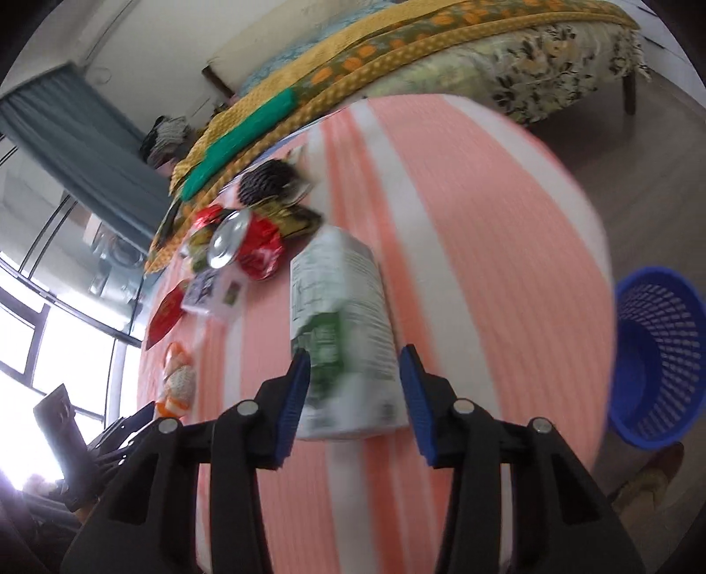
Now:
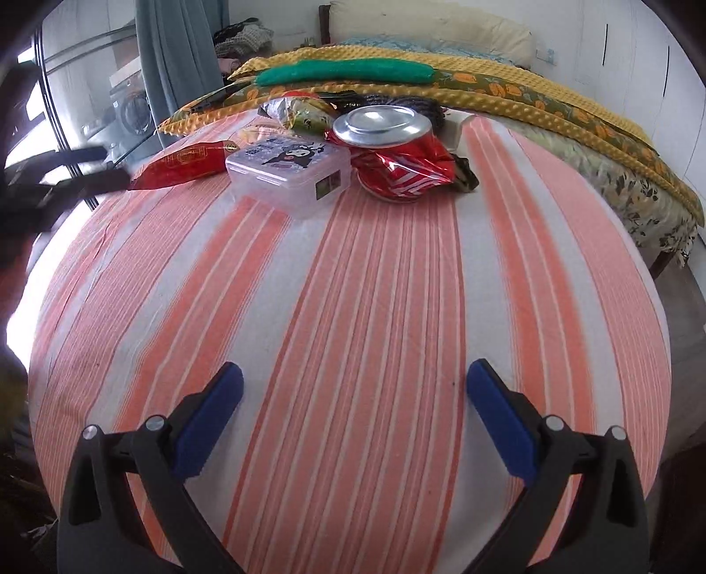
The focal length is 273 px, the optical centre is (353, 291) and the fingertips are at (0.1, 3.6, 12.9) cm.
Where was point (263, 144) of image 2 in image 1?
[194, 282]
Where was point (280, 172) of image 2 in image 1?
[204, 306]
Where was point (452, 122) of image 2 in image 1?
[293, 164]
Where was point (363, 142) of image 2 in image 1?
[224, 262]
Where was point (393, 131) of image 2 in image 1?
[232, 243]
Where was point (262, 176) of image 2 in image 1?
[199, 312]
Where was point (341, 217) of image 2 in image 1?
[249, 308]
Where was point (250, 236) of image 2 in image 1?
[215, 349]
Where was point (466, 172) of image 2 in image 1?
[305, 217]
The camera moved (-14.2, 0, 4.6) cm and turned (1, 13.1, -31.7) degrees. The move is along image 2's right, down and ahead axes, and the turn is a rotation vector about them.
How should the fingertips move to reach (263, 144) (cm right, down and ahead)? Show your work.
Same point in image 1: (194, 282)
Lens distortion: too large to triangulate
Depth ≈ 19.3 cm
Right of the camera ≈ -7.4 cm
Down from the camera ≈ -12.1 cm
From the fingertips = (right, down, depth) - fingertips = (-7.4, -12.1, 19.3) - (0.1, 3.6, 12.9) = (-7.5, -15.7, 6.4) cm
Between the fingers? no
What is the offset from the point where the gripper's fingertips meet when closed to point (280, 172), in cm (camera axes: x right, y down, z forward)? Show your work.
Same point in image 1: (204, 306)
Lens distortion: too large to triangulate
Depth ≈ 16.0 cm
Right of the camera ≈ -4.7 cm
Down from the camera ≈ -7.7 cm
From the fingertips = (right, down, depth) - fingertips = (-4.7, -7.7, 16.0) - (0.1, 3.6, 12.9) = (-4.8, -11.3, 3.1) cm
Between the fingers? no
